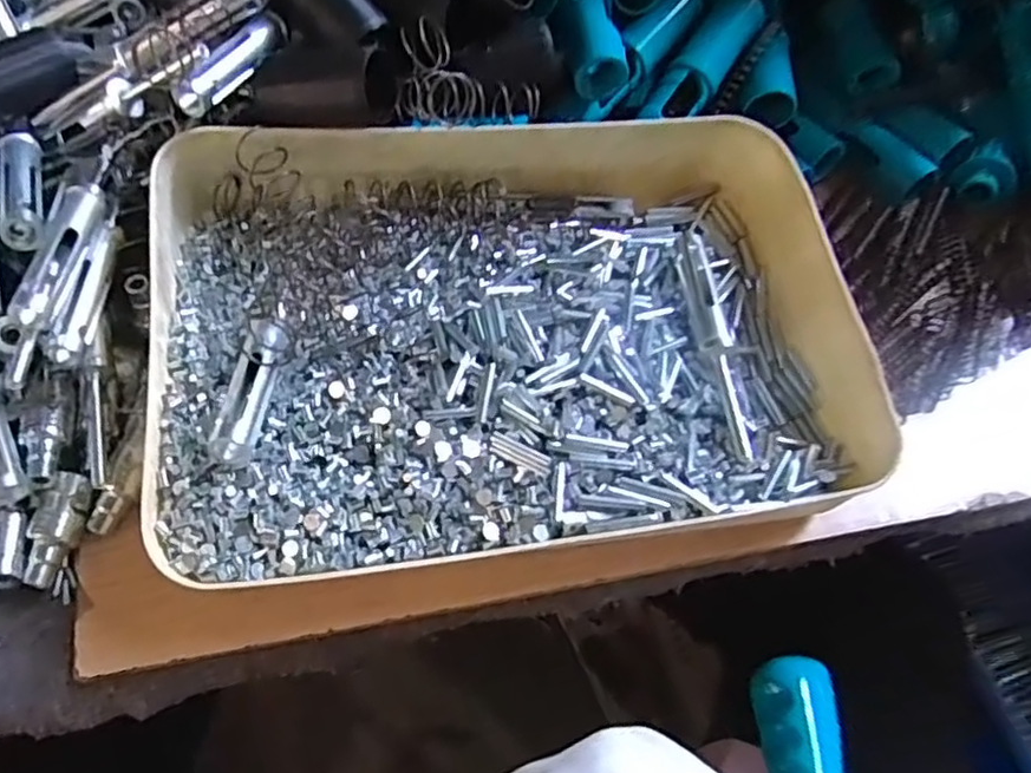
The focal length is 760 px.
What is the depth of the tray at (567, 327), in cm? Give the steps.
Edges: (148, 394), (885, 379)
Actual size ≈ 35.7 cm
Size in pixels = sqrt((885 - 148)^2 + (394 - 379)^2) = 737 px
Depth = focal length * actual size / size in pixels = 760 * 35.7 / 737 = 36.8 cm
